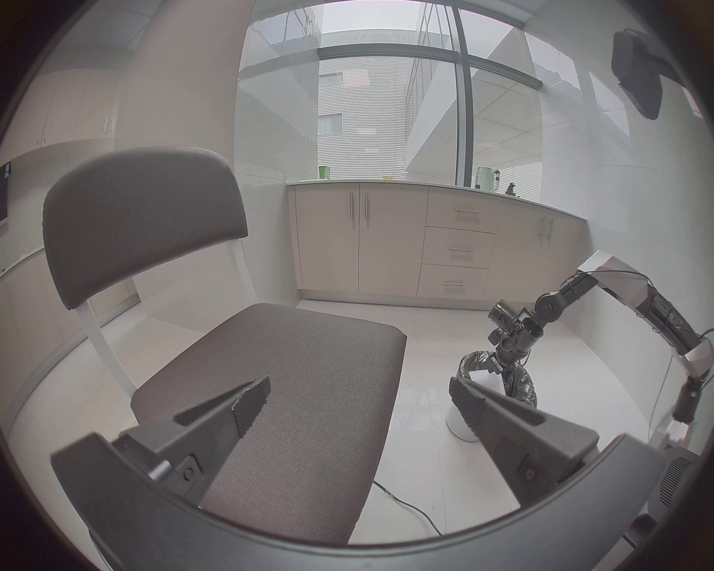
Input: Estimate how far the spot at (188, 189) lies from the spot at (327, 289) in the physical scene. Use a full sentence.
Output: The segment joining the spot at (327, 289) and the spot at (188, 189) has a length of 103.0 cm.
Input: Need the camera-distance difference: the spot at (188, 189) minus the spot at (357, 441). Use a full sentence.
Output: Taking the spot at (357, 441) as the reference, the spot at (188, 189) is farther away by 8.6 cm.
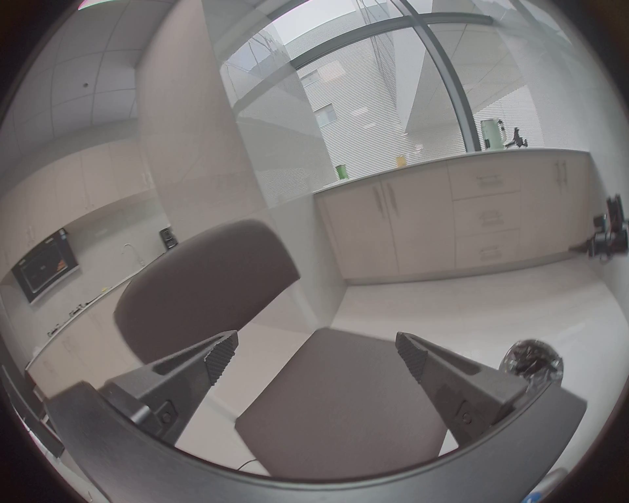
Input: Estimate how far the spot at (467, 244) lies from the spot at (162, 316) in the physical scene. Use a full sentence.
Output: The segment joining the spot at (162, 316) and the spot at (467, 244) has a length of 130.2 cm.
Input: Need the camera-distance difference: the spot at (428, 287) minus the spot at (467, 244). Use a full sentence.
Output: Taking the spot at (467, 244) as the reference, the spot at (428, 287) is farther away by 21.0 cm.
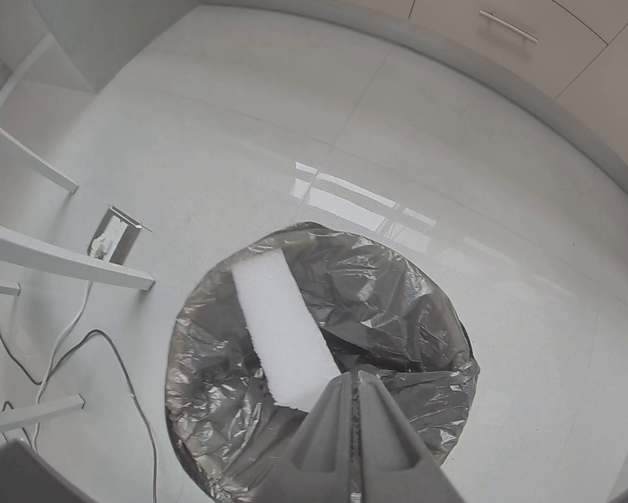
Input: Estimate how far the spot at (344, 96) lies from the spot at (296, 201) in the physical scene. Use a full sentence.
Output: The segment joining the spot at (296, 201) and the spot at (344, 96) has a length of 29.5 cm.
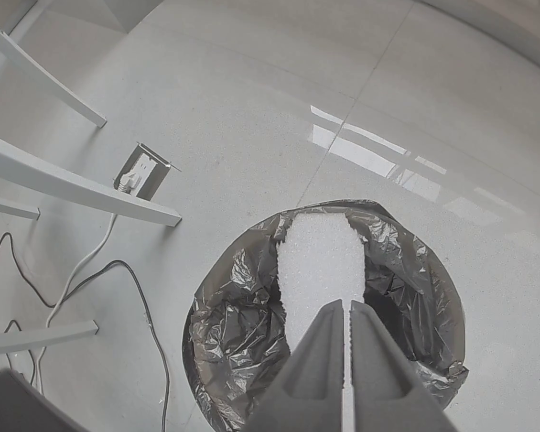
Input: Estimate how far the spot at (381, 96) lies from the spot at (244, 326) in the physical scene. Use a full sentence.
Output: The segment joining the spot at (244, 326) and the spot at (381, 96) has a length of 50.1 cm.
